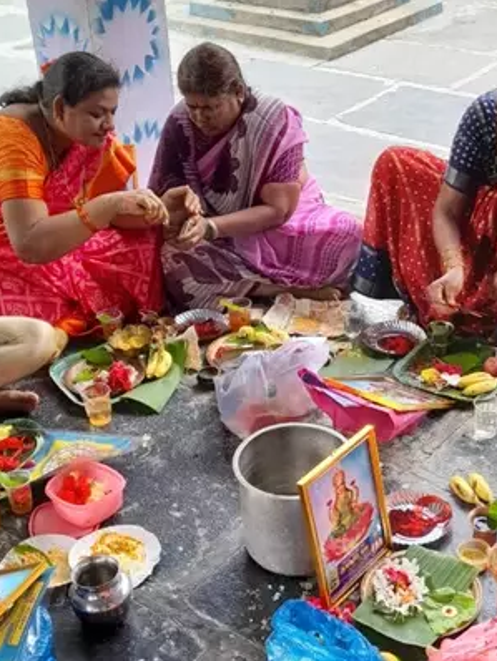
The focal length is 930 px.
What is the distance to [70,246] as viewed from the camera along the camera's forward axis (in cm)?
398

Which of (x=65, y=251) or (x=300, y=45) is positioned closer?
(x=65, y=251)

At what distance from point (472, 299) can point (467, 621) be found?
1857 millimetres

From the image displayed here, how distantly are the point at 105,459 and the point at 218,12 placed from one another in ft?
23.4

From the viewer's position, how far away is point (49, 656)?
2625 mm

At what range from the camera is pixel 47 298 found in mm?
4273

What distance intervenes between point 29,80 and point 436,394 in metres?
5.80

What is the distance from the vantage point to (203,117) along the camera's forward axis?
13.8 ft

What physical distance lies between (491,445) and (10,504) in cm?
180

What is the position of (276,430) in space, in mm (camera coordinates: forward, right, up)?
(3098, 95, -337)

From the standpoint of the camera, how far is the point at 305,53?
8.73m

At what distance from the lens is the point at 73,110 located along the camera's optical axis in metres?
3.87

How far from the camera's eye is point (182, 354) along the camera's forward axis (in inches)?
164

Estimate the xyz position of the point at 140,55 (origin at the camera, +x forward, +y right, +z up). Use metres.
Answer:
(5.16, -0.55, 1.42)

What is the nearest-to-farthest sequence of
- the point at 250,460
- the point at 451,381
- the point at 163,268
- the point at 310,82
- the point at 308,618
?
1. the point at 308,618
2. the point at 250,460
3. the point at 451,381
4. the point at 163,268
5. the point at 310,82

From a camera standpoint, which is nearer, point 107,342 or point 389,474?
point 389,474

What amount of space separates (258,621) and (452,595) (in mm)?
603

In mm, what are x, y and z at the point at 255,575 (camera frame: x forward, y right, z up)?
(2969, 20, -798)

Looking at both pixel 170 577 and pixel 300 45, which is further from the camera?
pixel 300 45

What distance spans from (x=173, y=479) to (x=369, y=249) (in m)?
1.62

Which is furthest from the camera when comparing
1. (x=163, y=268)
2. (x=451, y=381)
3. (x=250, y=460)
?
(x=163, y=268)

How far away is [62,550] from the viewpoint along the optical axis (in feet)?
10.0

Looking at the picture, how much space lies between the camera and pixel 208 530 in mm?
3191
